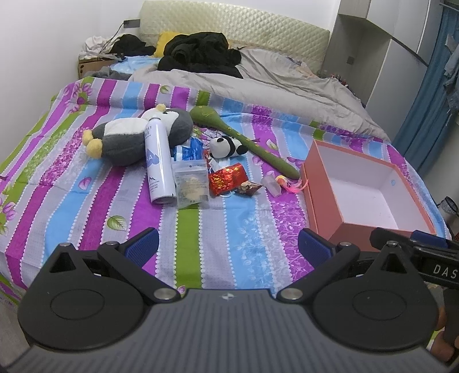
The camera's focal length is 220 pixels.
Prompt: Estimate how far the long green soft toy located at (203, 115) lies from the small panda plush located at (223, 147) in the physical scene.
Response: They're about 20.0 cm apart.

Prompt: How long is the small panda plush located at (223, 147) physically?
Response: I'd guess 9.8 cm.

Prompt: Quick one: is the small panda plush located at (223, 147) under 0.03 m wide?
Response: no

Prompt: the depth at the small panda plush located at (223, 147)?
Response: 58.7 cm from the camera.

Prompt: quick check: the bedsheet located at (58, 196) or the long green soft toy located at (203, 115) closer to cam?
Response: Closer: the bedsheet

